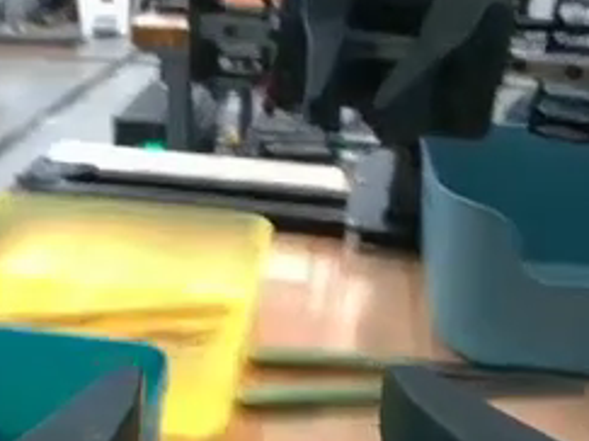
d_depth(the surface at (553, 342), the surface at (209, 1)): 17.0 centimetres
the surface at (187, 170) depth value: 81.6 centimetres
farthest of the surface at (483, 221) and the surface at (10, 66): the surface at (10, 66)
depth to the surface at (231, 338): 48.2 centimetres
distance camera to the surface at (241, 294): 59.0 centimetres
